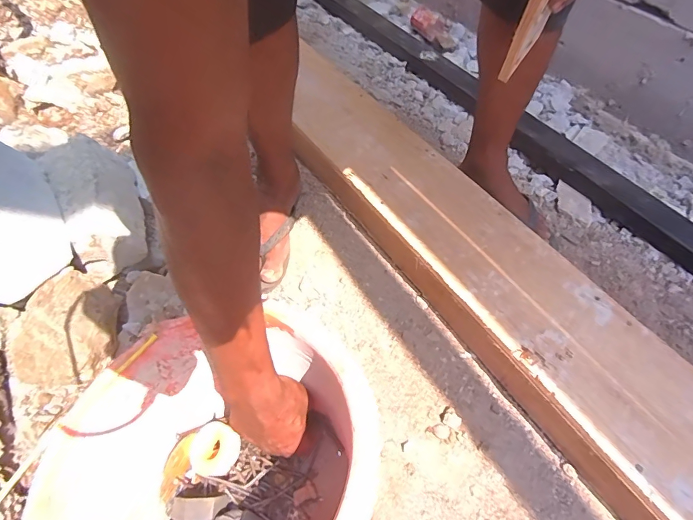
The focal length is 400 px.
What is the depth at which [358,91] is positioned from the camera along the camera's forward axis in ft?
2.660

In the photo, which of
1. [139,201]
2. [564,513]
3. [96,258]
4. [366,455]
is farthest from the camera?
[139,201]

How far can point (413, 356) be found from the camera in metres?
0.553

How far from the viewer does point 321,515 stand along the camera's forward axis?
0.451 meters

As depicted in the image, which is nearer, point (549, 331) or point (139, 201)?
point (549, 331)

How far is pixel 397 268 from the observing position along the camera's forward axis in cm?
63.9

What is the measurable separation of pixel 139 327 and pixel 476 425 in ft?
1.498

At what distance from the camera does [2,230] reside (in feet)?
1.463

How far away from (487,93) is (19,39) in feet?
4.031

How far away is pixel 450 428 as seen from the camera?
49.1 centimetres

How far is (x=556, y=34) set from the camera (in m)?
0.503

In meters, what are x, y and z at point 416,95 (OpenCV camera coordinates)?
(0.174, -0.406, 0.978)

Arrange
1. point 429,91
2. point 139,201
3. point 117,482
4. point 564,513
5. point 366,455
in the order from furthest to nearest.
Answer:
point 429,91, point 139,201, point 564,513, point 117,482, point 366,455

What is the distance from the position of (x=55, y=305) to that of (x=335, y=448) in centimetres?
36.7

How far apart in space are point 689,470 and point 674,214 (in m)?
0.450

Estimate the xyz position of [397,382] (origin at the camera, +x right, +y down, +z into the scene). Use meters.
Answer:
(0.069, 0.164, 0.530)

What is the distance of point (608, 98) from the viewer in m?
0.860

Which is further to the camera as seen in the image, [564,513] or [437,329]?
[437,329]

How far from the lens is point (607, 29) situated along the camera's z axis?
80.4 cm

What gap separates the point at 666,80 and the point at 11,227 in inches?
42.67

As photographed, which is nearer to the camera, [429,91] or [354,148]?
[354,148]

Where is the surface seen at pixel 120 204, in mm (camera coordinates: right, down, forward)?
(-330, -81, 595)

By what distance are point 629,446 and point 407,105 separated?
80.7 centimetres
